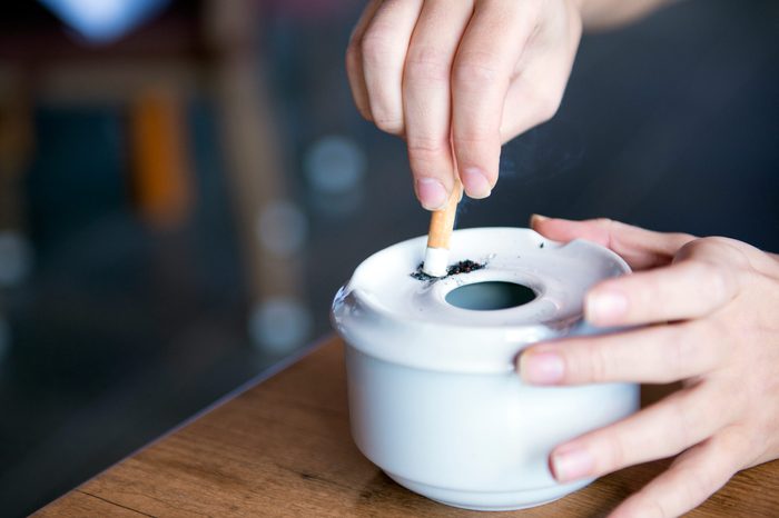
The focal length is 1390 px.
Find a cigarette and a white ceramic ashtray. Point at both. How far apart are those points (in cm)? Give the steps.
Cigarette: at (441, 235), depth ≈ 48.0 cm
White ceramic ashtray: at (470, 364), depth ≈ 41.8 cm
Difference in the image plane ≈ 4.1 cm
Depth difference = 48.0 − 41.8 = 6.2 cm
Straight-line distance = √(difference in the image plane² + depth difference²) = √(4.1² + 6.2²) = 7.4 cm
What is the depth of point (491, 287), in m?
0.481
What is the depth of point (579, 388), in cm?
42.6
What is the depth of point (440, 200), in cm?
47.9
